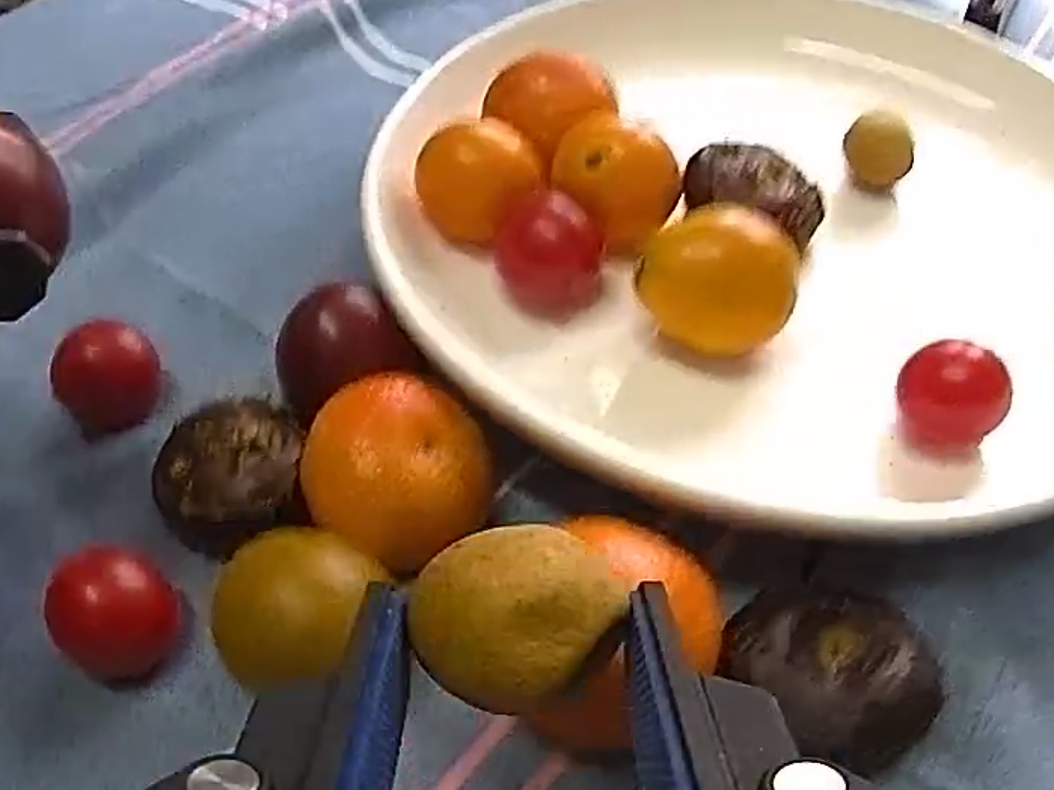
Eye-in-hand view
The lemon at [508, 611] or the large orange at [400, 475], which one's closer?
lemon

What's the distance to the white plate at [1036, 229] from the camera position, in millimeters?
271

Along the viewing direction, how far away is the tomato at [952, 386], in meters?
0.201

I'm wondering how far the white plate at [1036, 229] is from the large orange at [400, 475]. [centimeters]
22.2

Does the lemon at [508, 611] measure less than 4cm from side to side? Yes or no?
Yes.

